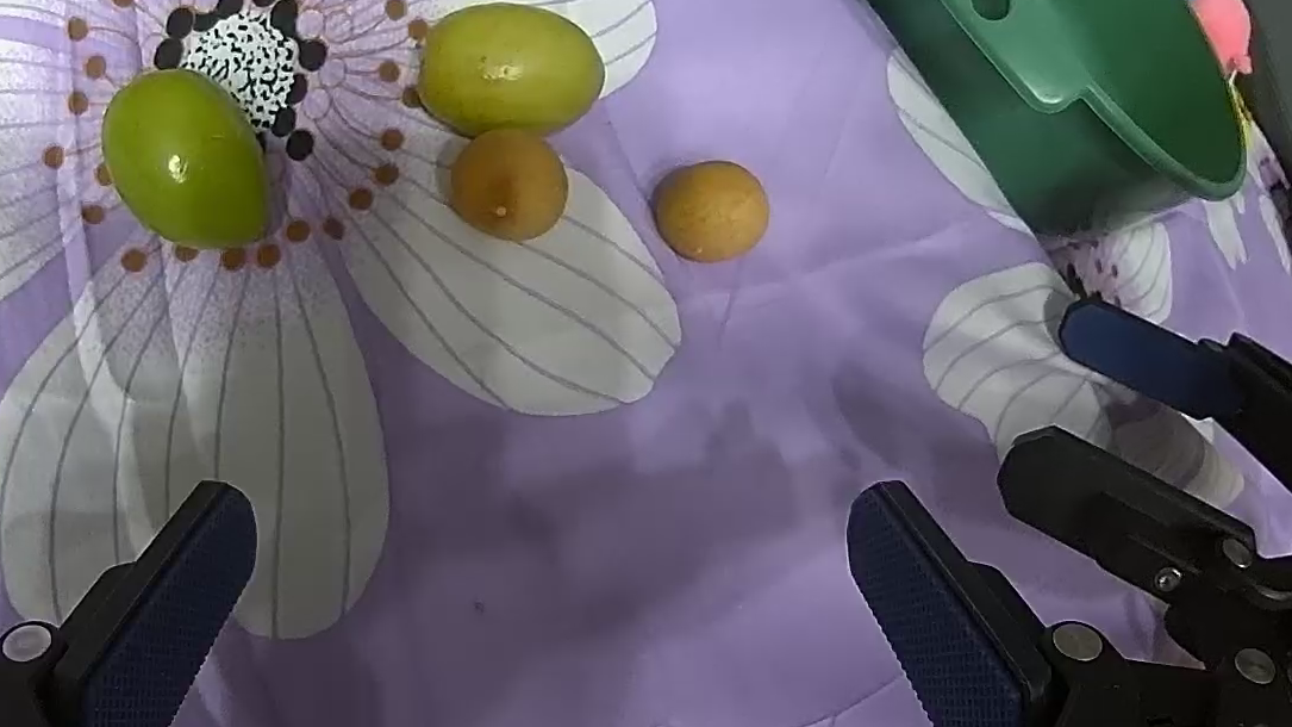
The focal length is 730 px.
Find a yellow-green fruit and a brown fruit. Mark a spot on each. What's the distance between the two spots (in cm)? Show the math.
Yellow-green fruit: pixel (498, 64), depth ≈ 16.5 cm
Brown fruit: pixel (504, 184), depth ≈ 16.1 cm
Offset across the image ≈ 2.9 cm
Depth offset = 16.5 - 16.1 = 0.4 cm
Straight-line distance = sqrt(offset across the image^2 + depth offset^2) = sqrt(2.9^2 + 0.4^2) = 2.9 cm
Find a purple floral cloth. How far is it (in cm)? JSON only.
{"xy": [550, 710], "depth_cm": 12.9}
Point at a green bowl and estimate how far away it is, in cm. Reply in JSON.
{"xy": [1053, 38], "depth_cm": 16.1}
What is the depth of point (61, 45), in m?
0.142
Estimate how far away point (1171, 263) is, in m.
0.268
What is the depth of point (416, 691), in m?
0.126
